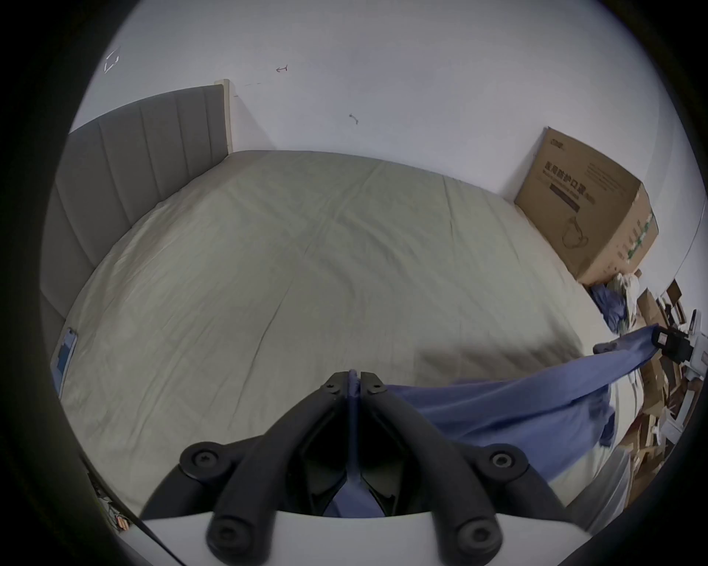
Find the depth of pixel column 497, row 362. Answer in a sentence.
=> The depth of pixel column 497, row 362 is 255 mm.
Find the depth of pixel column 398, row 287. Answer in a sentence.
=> The depth of pixel column 398, row 287 is 326 mm.
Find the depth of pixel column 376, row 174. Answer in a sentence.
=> The depth of pixel column 376, row 174 is 665 mm.
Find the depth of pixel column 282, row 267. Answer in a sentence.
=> The depth of pixel column 282, row 267 is 320 mm.
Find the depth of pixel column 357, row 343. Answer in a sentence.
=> The depth of pixel column 357, row 343 is 254 mm.
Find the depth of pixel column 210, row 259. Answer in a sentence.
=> The depth of pixel column 210, row 259 is 309 mm.
